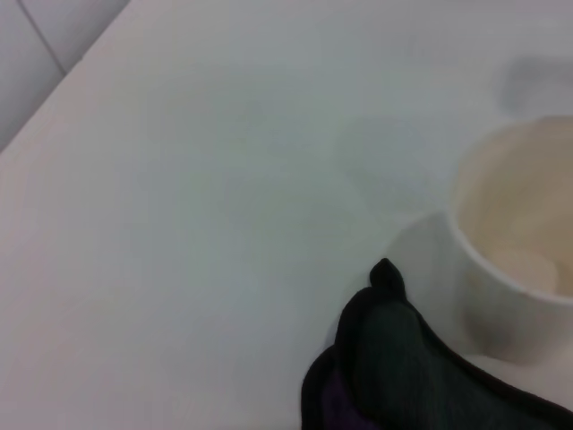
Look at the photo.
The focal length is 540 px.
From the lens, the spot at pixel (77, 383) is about 25.1 cm away.
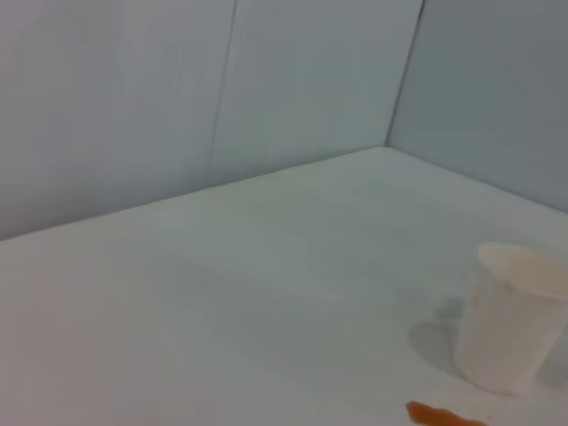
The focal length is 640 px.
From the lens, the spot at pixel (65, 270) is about 43.0 cm away.
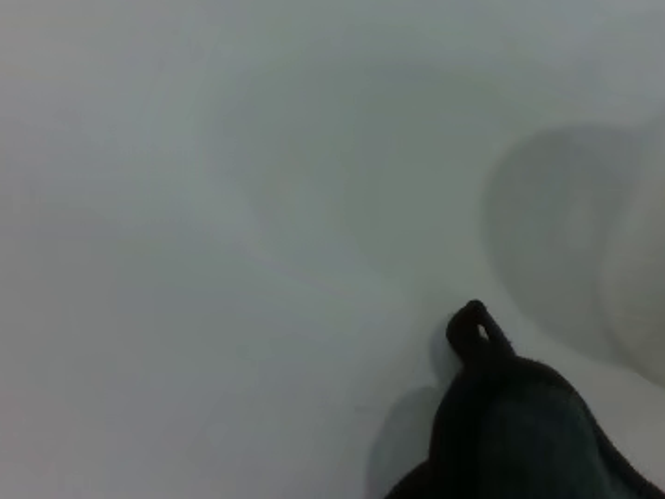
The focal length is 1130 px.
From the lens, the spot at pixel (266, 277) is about 25.7 cm away.
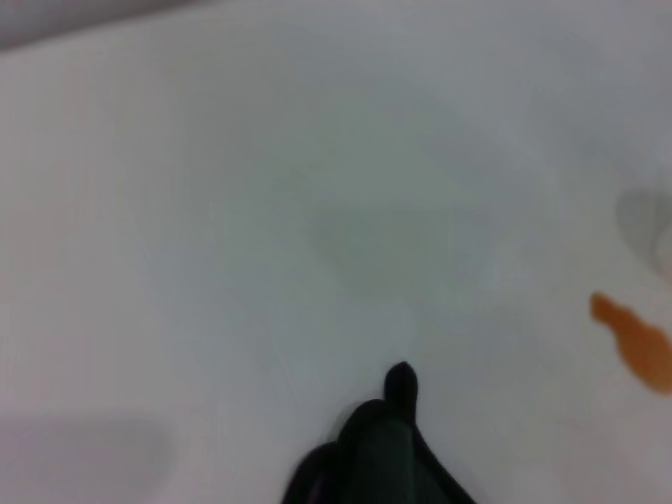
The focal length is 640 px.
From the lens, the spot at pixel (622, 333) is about 36.6 cm away.
